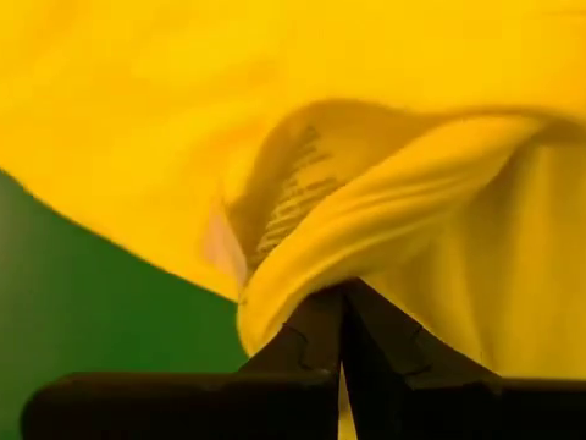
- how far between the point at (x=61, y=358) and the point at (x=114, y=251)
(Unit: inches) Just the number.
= 2.2
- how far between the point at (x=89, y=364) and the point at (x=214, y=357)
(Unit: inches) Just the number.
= 2.4
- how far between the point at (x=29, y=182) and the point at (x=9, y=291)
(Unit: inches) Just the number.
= 2.1
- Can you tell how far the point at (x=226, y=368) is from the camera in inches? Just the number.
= 5.9
